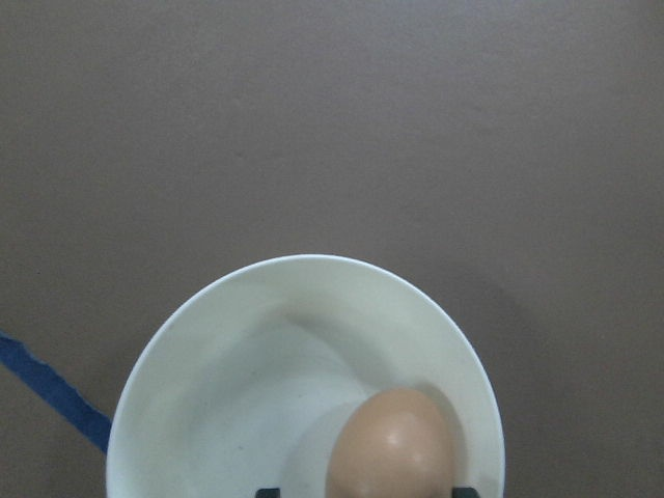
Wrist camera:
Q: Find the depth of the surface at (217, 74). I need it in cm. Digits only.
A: 22.6
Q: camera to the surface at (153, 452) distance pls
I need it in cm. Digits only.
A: 16.1
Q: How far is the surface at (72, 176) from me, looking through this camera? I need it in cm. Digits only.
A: 20.1
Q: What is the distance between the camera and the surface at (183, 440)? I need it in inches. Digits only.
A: 6.9
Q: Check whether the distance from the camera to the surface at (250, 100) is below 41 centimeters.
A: yes
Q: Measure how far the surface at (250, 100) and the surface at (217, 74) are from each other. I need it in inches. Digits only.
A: 0.8
